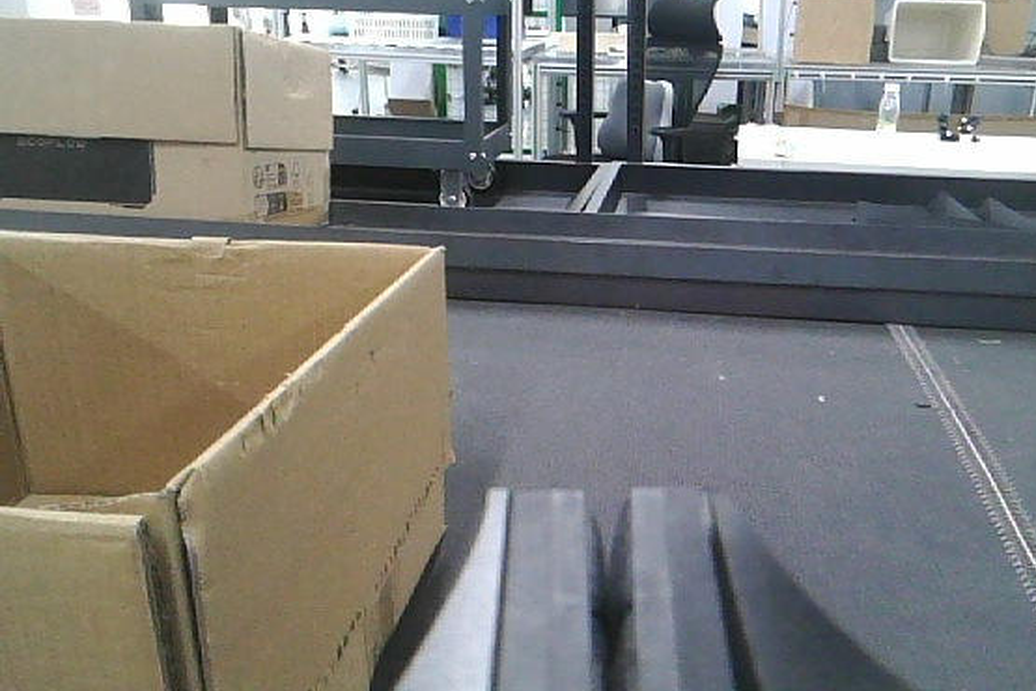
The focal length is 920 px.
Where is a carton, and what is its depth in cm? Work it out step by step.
Pixel: (146, 118)
Edges: (160, 215), (168, 24)
Apparent size = √((168 - 160)² + (215 - 24)²) = 191 px
Physical size ≈ 22.0 cm
Depth = focal length × physical size / apparent size = 920 × 22.0 / 191 = 106.0 cm
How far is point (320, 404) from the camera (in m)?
0.38
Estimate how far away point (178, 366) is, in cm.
60.8
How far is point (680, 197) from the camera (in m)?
1.84
